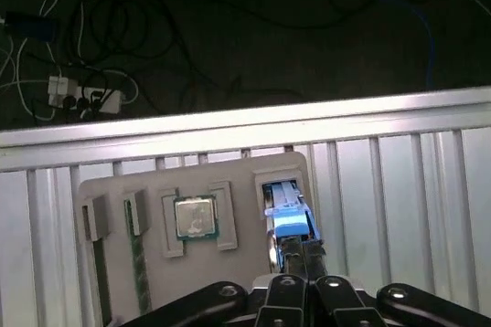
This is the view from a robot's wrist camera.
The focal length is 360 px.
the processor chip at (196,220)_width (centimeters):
3.5
